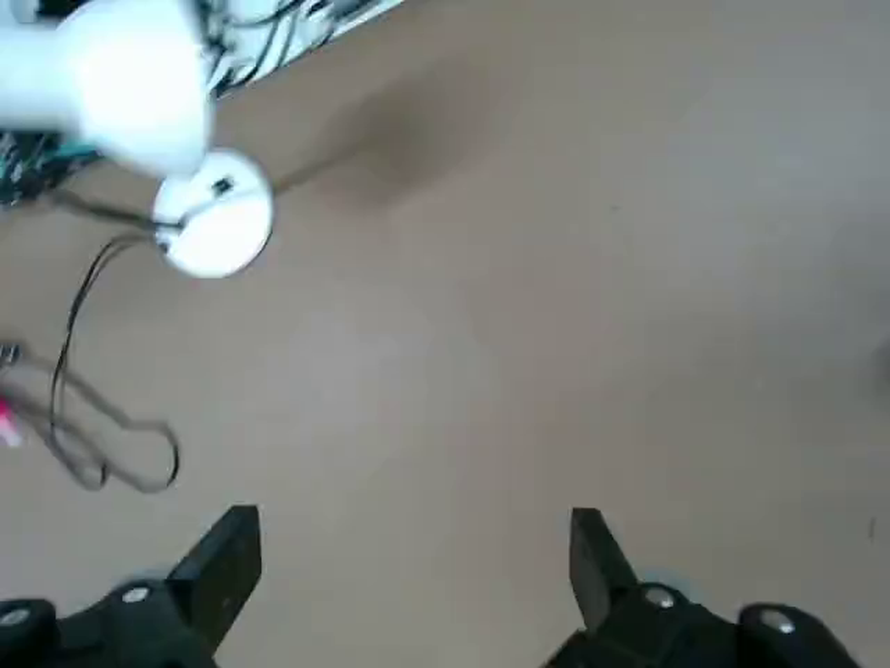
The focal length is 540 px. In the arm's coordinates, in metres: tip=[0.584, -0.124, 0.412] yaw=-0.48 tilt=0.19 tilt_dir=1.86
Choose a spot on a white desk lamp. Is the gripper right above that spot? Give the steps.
White desk lamp: pixel (113, 77)
Where the gripper would land: (498, 393)
Gap right in the picture ≈ -0.195 m
Gap up in the picture ≈ 0.199 m
Picture right, in the arm's axes = (cos(yaw), sin(yaw)) = (cos(-0.48), sin(-0.48)) = (0.887, -0.462)
Picture up, in the arm's axes = (-sin(yaw), cos(yaw)) = (0.462, 0.887)
Move = gap right × picture right + gap up × picture up = -0.195 × (0.887, -0.462) + 0.199 × (0.462, 0.887) = (-0.081, 0.267) m
Target = tip + move = (0.584, -0.124) + (-0.081, 0.267) = (0.503, 0.143) m
Length of the move = √((-0.081)² + 0.267²) = 0.279 m
Lined up (within 0.02 m)? 0.279 ≥ 0.02, so no
